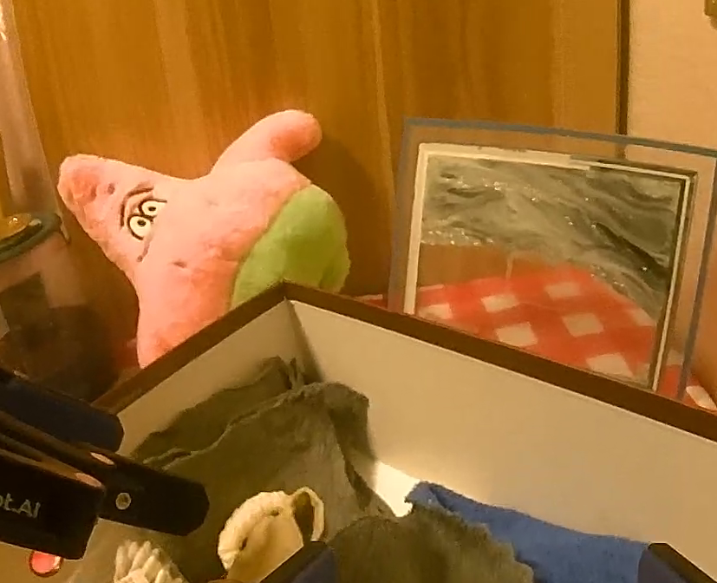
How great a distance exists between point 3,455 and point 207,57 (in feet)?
1.42

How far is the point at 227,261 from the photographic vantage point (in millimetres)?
434

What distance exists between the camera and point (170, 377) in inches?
12.99

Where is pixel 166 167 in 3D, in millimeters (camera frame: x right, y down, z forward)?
(-164, -107, 528)

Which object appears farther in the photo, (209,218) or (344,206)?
(344,206)

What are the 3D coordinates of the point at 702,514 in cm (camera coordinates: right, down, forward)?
(14.1, 9.0, 23.0)

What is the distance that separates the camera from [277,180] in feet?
1.52

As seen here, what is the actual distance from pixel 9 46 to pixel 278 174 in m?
1.13

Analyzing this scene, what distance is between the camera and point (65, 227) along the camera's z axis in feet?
1.65

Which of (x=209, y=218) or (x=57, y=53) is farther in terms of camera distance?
(x=57, y=53)

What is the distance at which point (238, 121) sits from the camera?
1.694 feet

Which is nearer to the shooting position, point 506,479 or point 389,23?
point 506,479

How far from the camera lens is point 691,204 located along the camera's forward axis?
33.3 centimetres

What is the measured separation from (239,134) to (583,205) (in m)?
0.29

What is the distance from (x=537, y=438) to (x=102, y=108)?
0.44 m

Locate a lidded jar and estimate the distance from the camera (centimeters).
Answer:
(16, 302), 45.4 centimeters

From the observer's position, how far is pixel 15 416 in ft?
0.67

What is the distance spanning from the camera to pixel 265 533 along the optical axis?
312 millimetres
